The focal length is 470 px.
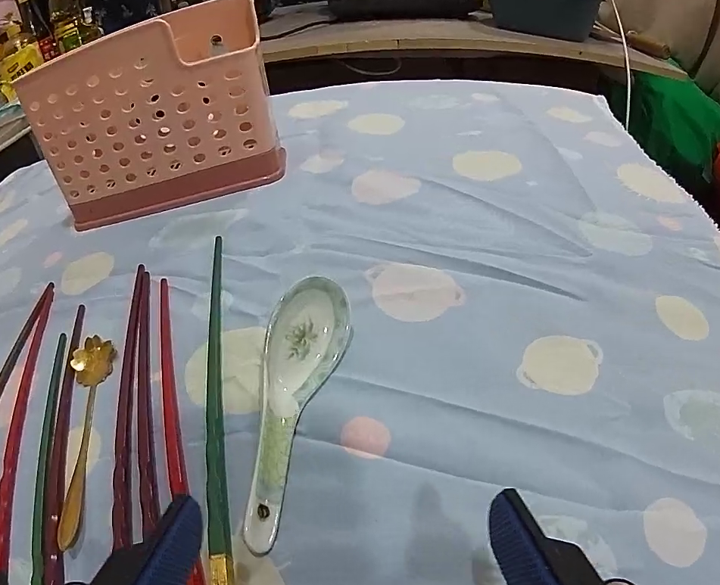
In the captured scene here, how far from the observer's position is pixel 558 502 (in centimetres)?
14.8

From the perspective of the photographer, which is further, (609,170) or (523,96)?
(523,96)

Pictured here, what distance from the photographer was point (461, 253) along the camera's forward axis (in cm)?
25.7

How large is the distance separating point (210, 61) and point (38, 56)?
838 mm

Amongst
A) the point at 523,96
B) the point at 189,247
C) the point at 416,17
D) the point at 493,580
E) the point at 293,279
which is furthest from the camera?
the point at 416,17

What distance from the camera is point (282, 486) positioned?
6.46 inches

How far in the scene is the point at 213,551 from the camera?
0.466 feet

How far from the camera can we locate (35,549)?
144 mm

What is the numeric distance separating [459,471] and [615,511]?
63 millimetres

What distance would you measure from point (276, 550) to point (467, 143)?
0.333m

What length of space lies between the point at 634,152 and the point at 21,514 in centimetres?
51.4

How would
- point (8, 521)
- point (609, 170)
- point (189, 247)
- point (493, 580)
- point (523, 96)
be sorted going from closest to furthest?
point (493, 580)
point (8, 521)
point (189, 247)
point (609, 170)
point (523, 96)

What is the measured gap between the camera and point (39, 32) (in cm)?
78.8

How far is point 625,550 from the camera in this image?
12.9 cm

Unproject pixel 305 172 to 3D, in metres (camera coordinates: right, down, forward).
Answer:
(-0.040, -0.092, 0.349)

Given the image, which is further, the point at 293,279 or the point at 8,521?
the point at 293,279

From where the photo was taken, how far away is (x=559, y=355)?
19.9 centimetres

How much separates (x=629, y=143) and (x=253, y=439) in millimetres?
419

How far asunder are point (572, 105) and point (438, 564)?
19.39 inches

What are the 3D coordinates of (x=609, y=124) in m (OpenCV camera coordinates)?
(0.256, -0.187, 0.421)

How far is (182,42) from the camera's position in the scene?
1.028 ft

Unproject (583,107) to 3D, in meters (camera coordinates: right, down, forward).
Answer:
(0.246, -0.217, 0.457)

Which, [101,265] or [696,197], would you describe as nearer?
[101,265]
